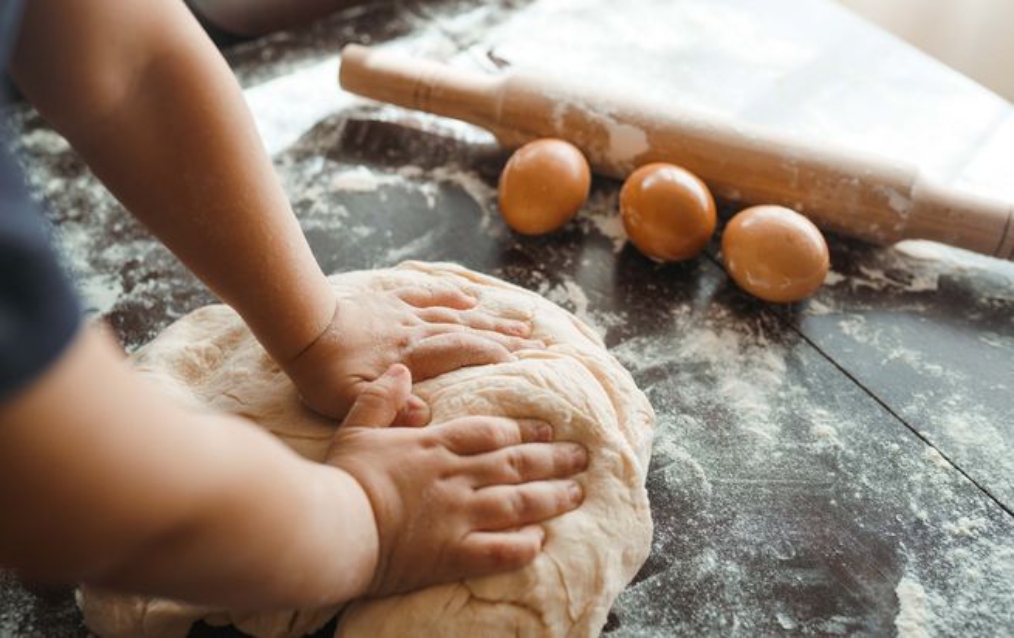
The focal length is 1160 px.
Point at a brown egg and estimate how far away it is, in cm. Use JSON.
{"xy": [774, 253], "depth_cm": 50.5}
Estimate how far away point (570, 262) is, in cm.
54.4
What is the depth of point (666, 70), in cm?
66.4
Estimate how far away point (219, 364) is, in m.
0.46
